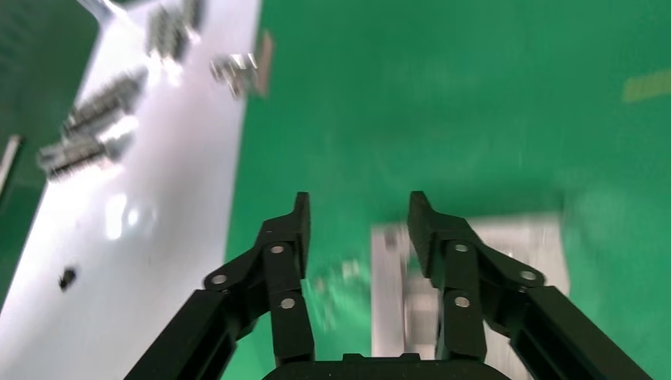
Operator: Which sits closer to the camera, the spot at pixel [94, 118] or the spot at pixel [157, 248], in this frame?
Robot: spot at pixel [157, 248]
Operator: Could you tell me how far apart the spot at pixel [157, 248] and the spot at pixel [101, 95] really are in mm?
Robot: 375
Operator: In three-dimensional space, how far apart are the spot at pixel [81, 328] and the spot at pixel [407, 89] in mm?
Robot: 574
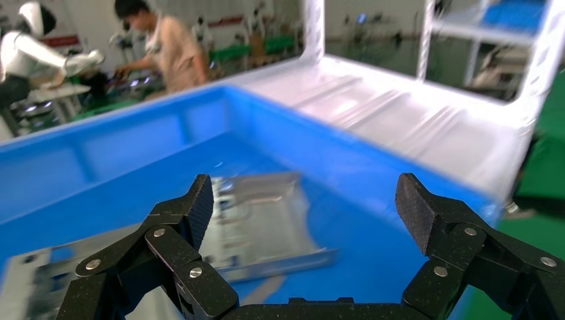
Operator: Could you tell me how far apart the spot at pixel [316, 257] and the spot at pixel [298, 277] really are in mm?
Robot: 27
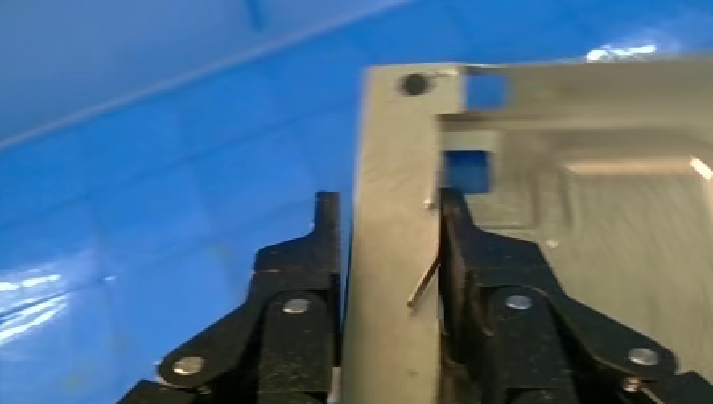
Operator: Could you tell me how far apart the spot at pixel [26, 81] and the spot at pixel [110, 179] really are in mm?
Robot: 56
